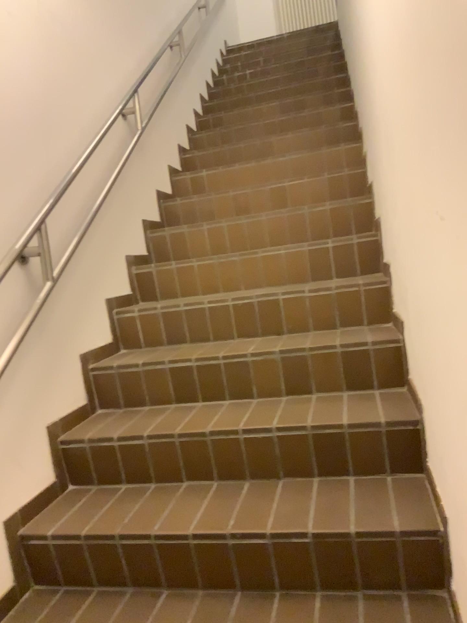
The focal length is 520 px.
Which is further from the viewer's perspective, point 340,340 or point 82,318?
point 82,318

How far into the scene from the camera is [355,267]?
2.24 m

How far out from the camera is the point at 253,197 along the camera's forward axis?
9.46 ft

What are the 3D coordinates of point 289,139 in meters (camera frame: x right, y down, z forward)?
(0.38, -1.10, 3.45)

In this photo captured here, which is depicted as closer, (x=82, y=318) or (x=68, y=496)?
(x=68, y=496)

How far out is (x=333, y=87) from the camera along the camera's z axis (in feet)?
12.9

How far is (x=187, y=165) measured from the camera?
11.3ft

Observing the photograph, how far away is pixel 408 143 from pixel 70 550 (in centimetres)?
140

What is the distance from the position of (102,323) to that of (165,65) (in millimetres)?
2008

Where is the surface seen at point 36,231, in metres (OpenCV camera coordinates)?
(-0.67, -0.25, 1.78)

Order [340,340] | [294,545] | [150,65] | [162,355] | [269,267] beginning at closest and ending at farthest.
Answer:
1. [294,545]
2. [340,340]
3. [162,355]
4. [269,267]
5. [150,65]

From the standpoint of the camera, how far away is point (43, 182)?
187cm

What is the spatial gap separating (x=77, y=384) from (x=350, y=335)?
1.02 metres

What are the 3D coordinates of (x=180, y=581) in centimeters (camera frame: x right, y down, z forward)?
(-14, 76, 143)

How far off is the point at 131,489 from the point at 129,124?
1.84m

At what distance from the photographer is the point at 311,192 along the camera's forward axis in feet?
9.21

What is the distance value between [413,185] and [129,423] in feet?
3.96

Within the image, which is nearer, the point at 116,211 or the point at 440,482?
the point at 440,482

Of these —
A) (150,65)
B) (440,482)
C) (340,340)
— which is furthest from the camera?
(150,65)

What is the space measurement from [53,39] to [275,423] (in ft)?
5.52

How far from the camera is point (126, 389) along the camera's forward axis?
199 centimetres

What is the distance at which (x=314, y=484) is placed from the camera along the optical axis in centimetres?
155

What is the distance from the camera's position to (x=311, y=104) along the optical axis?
3834 mm
